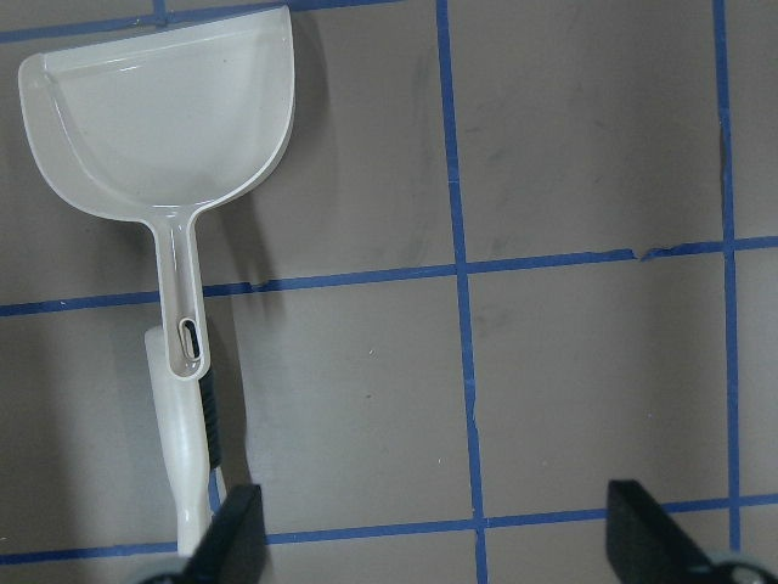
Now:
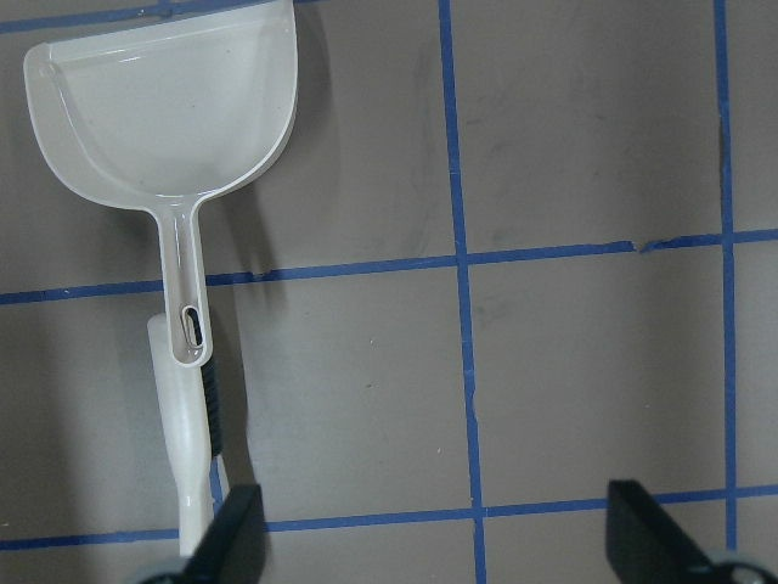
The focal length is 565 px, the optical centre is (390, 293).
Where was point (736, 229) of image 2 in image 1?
[737, 236]
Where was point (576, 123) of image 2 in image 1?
[576, 131]
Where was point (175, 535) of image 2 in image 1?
[174, 549]
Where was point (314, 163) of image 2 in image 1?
[312, 172]
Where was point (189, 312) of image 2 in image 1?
[186, 324]
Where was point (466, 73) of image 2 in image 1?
[464, 81]
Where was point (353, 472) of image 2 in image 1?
[353, 484]
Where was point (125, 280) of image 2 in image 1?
[122, 291]
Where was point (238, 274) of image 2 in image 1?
[236, 284]
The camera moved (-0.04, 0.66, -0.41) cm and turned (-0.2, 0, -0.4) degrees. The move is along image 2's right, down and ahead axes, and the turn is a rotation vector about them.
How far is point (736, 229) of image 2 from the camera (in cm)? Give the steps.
Same point in image 1: (737, 236)
Lens distortion: small
Without the rotation = (737, 236) rotated by (0.2, 0, 0.4) degrees = (738, 236)
Disparity in y = 236 - 229 = 7 px, too small to triangulate
Estimated depth: about 49.8 cm
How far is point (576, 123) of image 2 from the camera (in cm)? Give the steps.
Same point in image 1: (576, 131)
Lens distortion: small
Without the rotation = (576, 131) rotated by (0.2, 0, 0.4) degrees = (577, 130)
Disparity in y = 130 - 123 = 7 px, too small to triangulate
Estimated depth: about 49.0 cm
